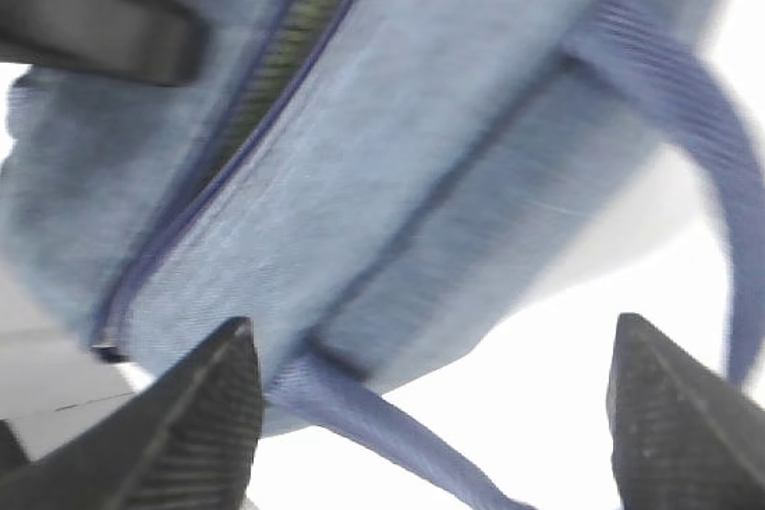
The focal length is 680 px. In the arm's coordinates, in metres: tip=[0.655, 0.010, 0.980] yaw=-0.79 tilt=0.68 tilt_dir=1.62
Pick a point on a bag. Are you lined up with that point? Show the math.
Bag: pixel (446, 119)
Going straight down, the gripper lands at: (654, 279)
Error right in the image ≈ -0.013 m
Error up in the image ≈ 0.048 m
Image right, in the arm's axes = (cos(yaw), sin(yaw)) = (cos(-0.79), sin(-0.79)) = (0.704, -0.710)
Image up, in the arm's axes = (-sin(yaw), cos(yaw)) = (0.710, 0.704)
Move = error right × image right + error up × image up = -0.013 × (0.704, -0.710) + 0.048 × (0.710, 0.704) = (0.025, 0.043) m
Goal = tip + move = (0.655, 0.010) + (0.025, 0.043) = (0.680, 0.053) m
Length of the move = √(0.025² + 0.043²) = 0.050 m
Lined up (within 0.02 m)? 0.050 ≥ 0.02, so no
